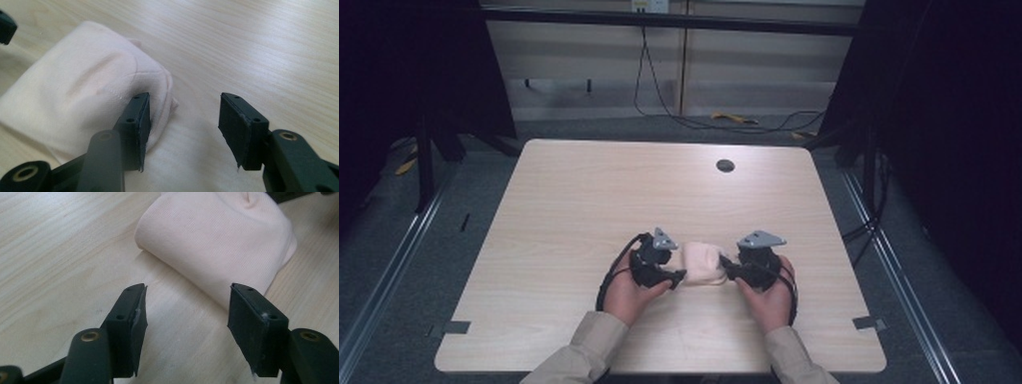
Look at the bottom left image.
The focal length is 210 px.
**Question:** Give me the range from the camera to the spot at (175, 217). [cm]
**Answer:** 10.9

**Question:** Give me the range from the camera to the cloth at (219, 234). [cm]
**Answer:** 10.0

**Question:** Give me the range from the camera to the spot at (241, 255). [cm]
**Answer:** 9.9

